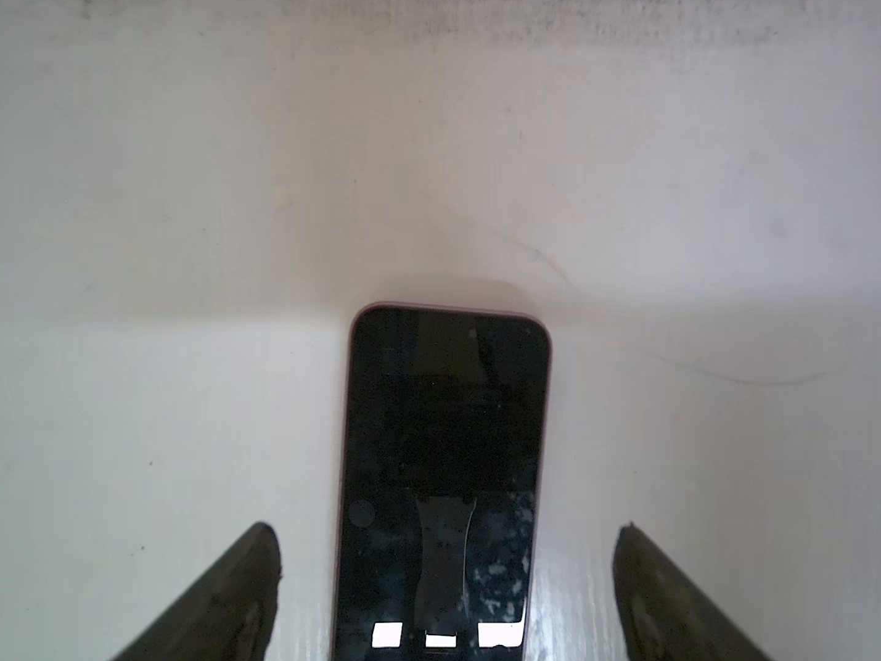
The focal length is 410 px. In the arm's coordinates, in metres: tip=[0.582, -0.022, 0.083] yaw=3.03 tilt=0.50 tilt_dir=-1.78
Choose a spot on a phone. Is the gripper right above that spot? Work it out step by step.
Phone: pixel (446, 398)
Going straight down, the gripper lands at: (439, 468)
Gap right in the image ~ 0.002 m
Gap up in the image ~ 0.024 m
Image right, in the arm's axes = (cos(yaw), sin(yaw)) = (cos(3.03), sin(3.03)) = (-0.994, 0.111)
Image up, in the arm's axes = (-sin(yaw), cos(yaw)) = (-0.111, -0.994)
Move = gap right * image right + gap up * image up = 0.002 * (-0.994, 0.111) + 0.024 * (-0.111, -0.994) = (-0.005, -0.024) m
New position = tip + move = (0.582, -0.022) + (-0.005, -0.024) = (0.577, -0.046) m
Length of the move = sqrt((-0.005)**2 + (-0.024)**2) = 0.025 m
Lined up (within 0.02 m)? 0.025 >= 0.02, so no
